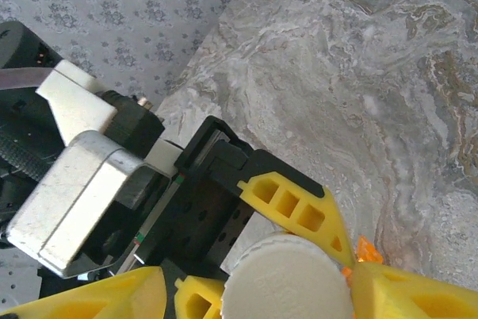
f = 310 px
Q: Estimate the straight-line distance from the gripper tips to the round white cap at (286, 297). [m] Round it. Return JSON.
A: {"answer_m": 0.01}
